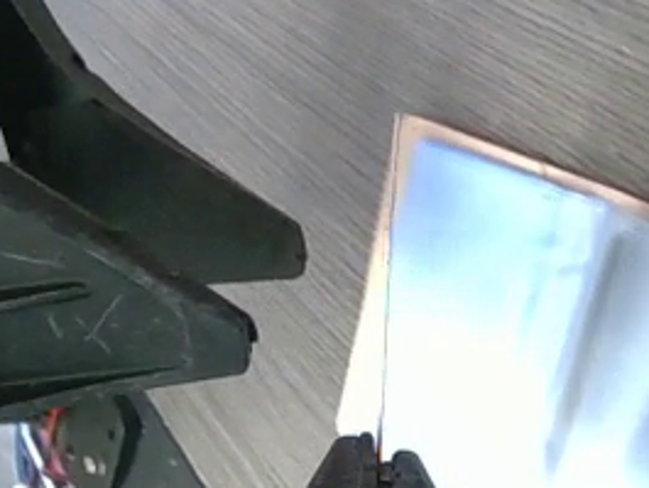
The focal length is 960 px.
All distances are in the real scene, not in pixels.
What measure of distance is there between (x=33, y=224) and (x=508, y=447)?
12.9 centimetres

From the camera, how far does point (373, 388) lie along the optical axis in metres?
0.298

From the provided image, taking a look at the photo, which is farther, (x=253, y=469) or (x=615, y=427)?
(x=253, y=469)

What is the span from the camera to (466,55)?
0.271m

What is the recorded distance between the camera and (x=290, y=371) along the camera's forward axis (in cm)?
34.1

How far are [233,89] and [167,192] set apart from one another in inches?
4.98

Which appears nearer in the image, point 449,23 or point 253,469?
point 449,23

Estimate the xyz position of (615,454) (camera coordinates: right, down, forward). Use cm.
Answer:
(6.7, 4.8, 21.4)

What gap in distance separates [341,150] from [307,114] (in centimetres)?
2.5

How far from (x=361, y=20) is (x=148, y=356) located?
15.3 cm

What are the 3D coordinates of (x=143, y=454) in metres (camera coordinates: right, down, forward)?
(-0.083, 0.097, 0.441)

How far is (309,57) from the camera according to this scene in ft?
1.108

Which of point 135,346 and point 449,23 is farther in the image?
point 449,23

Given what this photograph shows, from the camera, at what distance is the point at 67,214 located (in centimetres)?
19.9

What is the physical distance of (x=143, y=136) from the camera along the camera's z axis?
262mm

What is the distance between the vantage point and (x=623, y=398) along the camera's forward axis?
8.35 inches

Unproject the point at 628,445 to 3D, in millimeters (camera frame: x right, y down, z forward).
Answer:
(69, 46, 211)

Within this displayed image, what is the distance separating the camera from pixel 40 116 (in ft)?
0.862

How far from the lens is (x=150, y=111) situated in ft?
1.461

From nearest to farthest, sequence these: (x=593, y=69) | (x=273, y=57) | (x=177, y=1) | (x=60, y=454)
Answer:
1. (x=593, y=69)
2. (x=273, y=57)
3. (x=177, y=1)
4. (x=60, y=454)

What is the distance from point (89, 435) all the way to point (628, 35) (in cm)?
34.8

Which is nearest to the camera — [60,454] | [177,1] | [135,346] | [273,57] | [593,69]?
[135,346]

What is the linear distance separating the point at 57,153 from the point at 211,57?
0.144m
